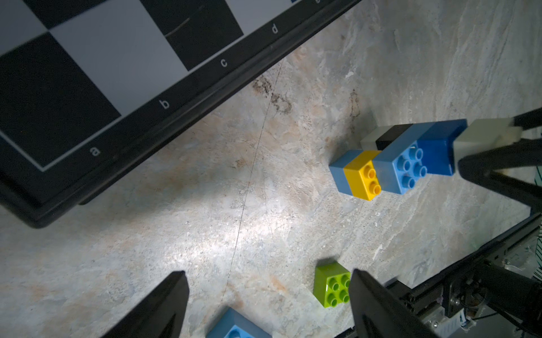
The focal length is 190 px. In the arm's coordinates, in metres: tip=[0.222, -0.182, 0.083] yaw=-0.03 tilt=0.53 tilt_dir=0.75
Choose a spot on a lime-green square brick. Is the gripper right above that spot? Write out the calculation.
Lime-green square brick: at (332, 276)
Going straight down, the gripper lands at: (234, 224)
Error right in the image ≈ 0.095 m
Error up in the image ≈ -0.059 m
Image right, in the arm's axes = (cos(yaw), sin(yaw)) = (cos(-0.03), sin(-0.03)) = (1.000, -0.030)
Image up, in the arm's axes = (-sin(yaw), cos(yaw)) = (0.030, 1.000)
Move = error right · image right + error up · image up = 0.095 · (1.000, -0.030) + (-0.059) · (0.030, 1.000) = (0.093, -0.062) m
Goal = tip + move = (0.222, -0.182) + (0.093, -0.062) = (0.315, -0.244) m
Distance to move = √(0.093² + (-0.062)²) = 0.112 m
Lined up (within 0.02 m)? 0.112 ≥ 0.02, so no
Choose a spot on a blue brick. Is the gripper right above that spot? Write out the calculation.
Blue brick: at (435, 141)
Going straight down, the gripper lands at: (234, 224)
Error right in the image ≈ 0.149 m
Error up in the image ≈ 0.067 m
Image right, in the arm's axes = (cos(yaw), sin(yaw)) = (cos(-0.03), sin(-0.03)) = (1.000, -0.030)
Image up, in the arm's axes = (-sin(yaw), cos(yaw)) = (0.030, 1.000)
Move = error right · image right + error up · image up = 0.149 · (1.000, -0.030) + 0.067 · (0.030, 1.000) = (0.151, 0.063) m
Goal = tip + move = (0.222, -0.182) + (0.151, 0.063) = (0.373, -0.119) m
Distance to move = √(0.151² + 0.063²) = 0.164 m
Lined up (within 0.02 m)? 0.164 ≥ 0.02, so no
